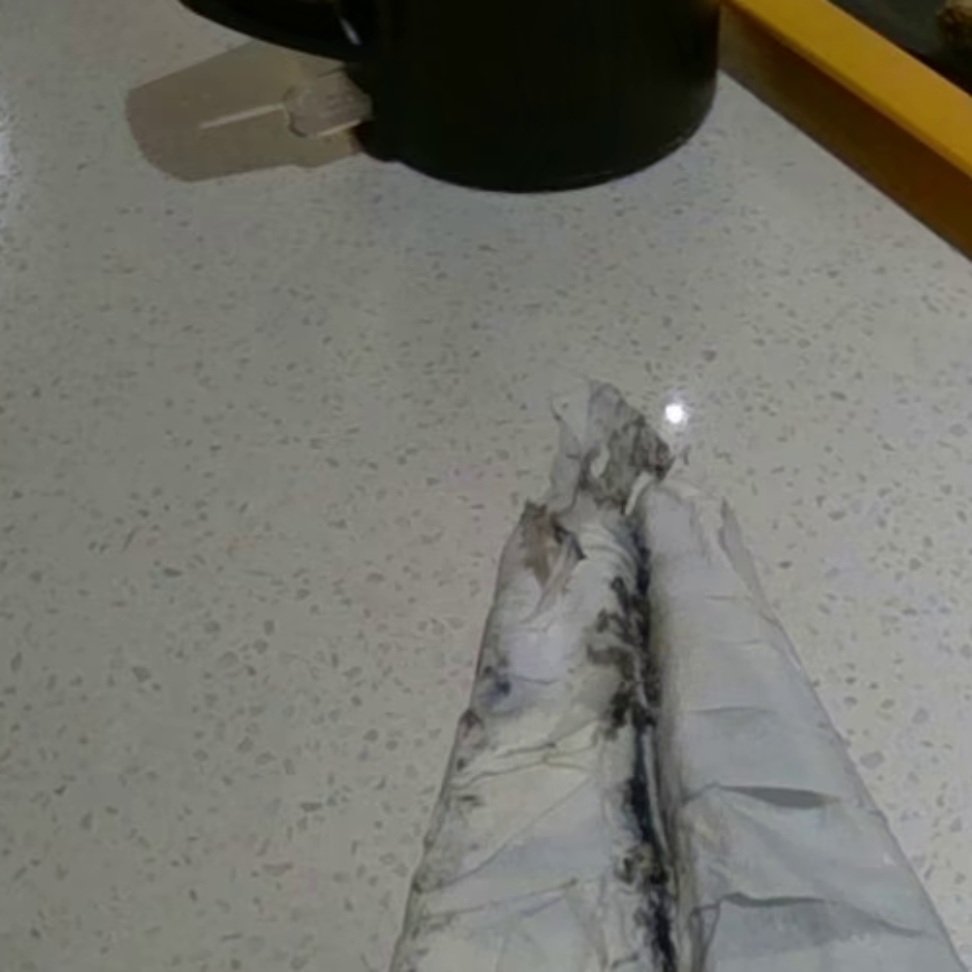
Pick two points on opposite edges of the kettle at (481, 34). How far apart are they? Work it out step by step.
Actual span ≈ 16.2 cm
Edge pixels: (244, 34), (717, 34)
Span in the image = 717 - 244 = 473 px
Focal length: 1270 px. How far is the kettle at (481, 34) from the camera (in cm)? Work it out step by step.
Depth = focal length × actual span / span in the image = 1270 × 16.2 / 473 = 43.5 cm
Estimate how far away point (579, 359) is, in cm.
40.1
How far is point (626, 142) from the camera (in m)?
0.445
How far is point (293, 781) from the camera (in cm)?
31.9
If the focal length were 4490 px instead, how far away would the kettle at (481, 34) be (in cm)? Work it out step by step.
Depth = focal length × actual span / span in the image = 4490 × 16.2 / 473 = 153.8 cm
